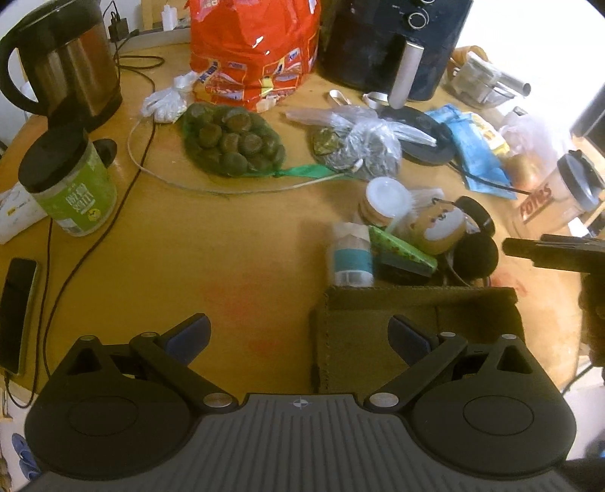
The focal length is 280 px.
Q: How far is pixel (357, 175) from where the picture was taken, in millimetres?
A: Roughly 377 mm
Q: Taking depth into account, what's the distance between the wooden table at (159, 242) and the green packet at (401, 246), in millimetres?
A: Roughly 281 mm
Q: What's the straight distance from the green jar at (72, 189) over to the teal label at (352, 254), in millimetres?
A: Roughly 309 mm
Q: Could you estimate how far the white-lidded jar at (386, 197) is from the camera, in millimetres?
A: Roughly 296 mm
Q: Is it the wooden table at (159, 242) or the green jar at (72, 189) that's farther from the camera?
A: The wooden table
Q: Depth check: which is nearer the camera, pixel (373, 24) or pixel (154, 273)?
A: Pixel (154, 273)
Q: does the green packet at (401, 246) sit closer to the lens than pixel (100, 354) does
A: No
